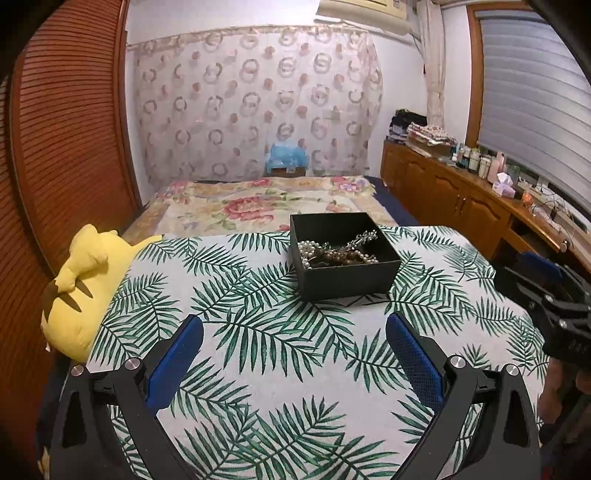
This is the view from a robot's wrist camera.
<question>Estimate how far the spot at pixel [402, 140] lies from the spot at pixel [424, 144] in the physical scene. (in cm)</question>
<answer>38.4 cm.</answer>
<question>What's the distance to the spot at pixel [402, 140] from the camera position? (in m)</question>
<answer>1.773 m.</answer>
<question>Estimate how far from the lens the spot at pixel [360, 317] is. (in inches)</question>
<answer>10.4 in.</answer>
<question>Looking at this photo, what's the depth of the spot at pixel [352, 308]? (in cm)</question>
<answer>27.6 cm.</answer>
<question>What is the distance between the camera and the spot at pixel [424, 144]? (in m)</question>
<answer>1.445 m.</answer>
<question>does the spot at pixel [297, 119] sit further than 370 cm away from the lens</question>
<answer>No.</answer>
